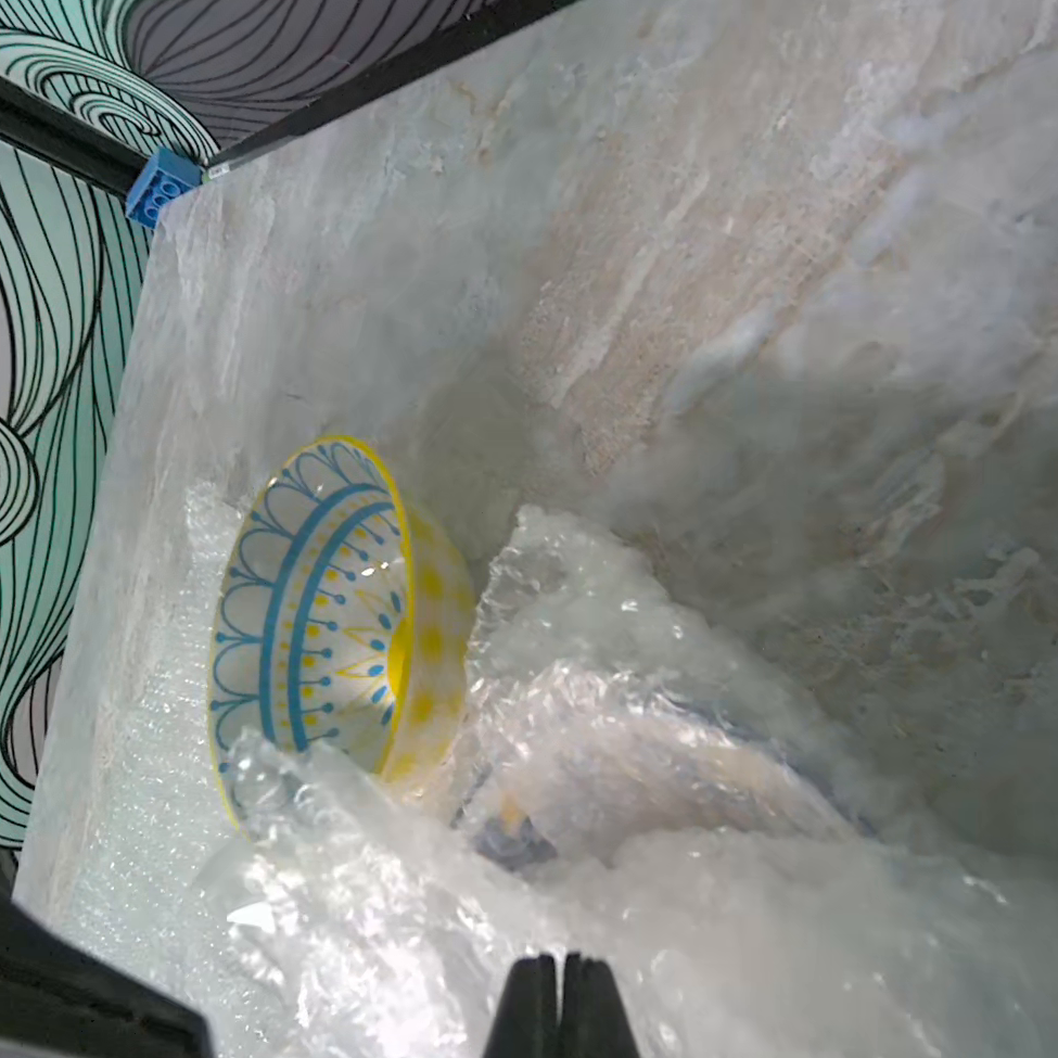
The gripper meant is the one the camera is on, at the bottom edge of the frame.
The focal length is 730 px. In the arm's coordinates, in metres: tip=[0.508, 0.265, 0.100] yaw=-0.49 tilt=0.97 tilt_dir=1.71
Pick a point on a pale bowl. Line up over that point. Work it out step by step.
Pale bowl: at (324, 616)
Where the gripper would land: (817, 921)
Error right in the picture ≈ -0.172 m
Error up in the picture ≈ 0.085 m
Picture right, in the arm's axes = (cos(yaw), sin(yaw)) = (cos(-0.49), sin(-0.49)) = (0.882, -0.471)
Picture up, in the arm's axes = (-sin(yaw), cos(yaw)) = (0.471, 0.882)
Move = error right · picture right + error up · picture up = -0.172 · (0.882, -0.471) + 0.085 · (0.471, 0.882) = (-0.112, 0.156) m
New position = tip + move = (0.508, 0.265) + (-0.112, 0.156) = (0.396, 0.421) m
Length of the move = √((-0.112)² + 0.156²) = 0.192 m
Lined up already (within 0.02 m)? 0.192 ≥ 0.02, so no
